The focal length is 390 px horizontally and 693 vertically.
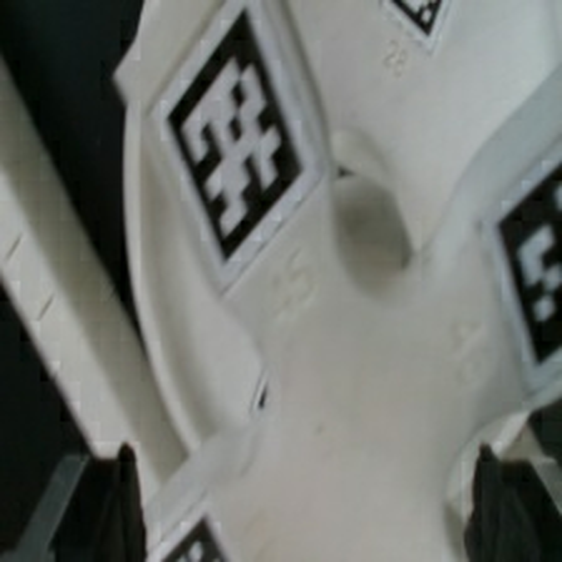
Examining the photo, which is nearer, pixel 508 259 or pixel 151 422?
pixel 508 259

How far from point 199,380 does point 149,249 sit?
45 mm

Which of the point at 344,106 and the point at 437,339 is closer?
the point at 437,339

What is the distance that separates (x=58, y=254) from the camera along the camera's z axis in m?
0.169

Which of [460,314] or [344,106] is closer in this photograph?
[460,314]

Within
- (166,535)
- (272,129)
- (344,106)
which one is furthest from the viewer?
(344,106)

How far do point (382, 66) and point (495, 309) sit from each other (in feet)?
0.370

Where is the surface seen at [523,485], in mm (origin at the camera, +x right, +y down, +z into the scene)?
(42, 21, 71)

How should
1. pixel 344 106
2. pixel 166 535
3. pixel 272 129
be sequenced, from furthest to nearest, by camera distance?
1. pixel 344 106
2. pixel 166 535
3. pixel 272 129

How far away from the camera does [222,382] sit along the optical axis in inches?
8.11

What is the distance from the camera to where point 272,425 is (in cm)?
9.0

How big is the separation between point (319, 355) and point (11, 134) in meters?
0.155

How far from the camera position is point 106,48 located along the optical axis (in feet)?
0.603

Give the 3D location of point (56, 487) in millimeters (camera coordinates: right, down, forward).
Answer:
(-41, 22, 72)

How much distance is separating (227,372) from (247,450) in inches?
4.52

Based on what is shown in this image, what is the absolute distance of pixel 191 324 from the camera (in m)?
0.198

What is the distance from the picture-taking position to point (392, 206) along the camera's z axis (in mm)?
185

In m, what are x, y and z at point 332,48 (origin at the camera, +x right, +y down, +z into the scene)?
(0.021, -0.056, 0.173)

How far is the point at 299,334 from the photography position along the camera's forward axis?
0.268 feet

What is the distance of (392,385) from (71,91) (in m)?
0.173

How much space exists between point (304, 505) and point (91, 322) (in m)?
0.121

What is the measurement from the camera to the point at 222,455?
93 mm

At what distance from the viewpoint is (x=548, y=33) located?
0.528 feet
